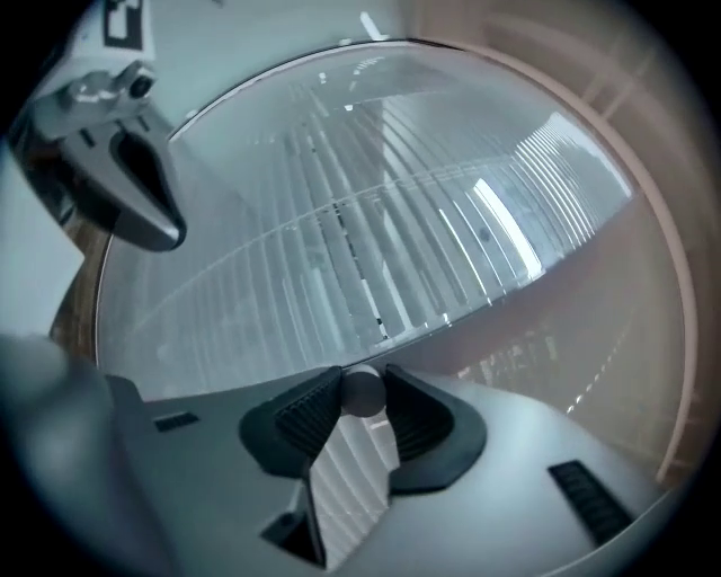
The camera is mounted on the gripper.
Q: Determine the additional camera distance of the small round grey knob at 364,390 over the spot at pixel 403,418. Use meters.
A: 0.024 metres, approximately.
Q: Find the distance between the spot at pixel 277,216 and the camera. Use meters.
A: Depth: 0.185 metres.
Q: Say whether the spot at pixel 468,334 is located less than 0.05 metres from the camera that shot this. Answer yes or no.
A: no
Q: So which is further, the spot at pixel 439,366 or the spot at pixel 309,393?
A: The spot at pixel 439,366 is further away.
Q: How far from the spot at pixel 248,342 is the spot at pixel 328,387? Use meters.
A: Somewhere around 0.120 metres.
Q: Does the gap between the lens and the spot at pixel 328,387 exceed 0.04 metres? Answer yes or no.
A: yes
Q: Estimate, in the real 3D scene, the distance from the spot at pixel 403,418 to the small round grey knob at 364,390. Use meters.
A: Close to 0.033 metres.
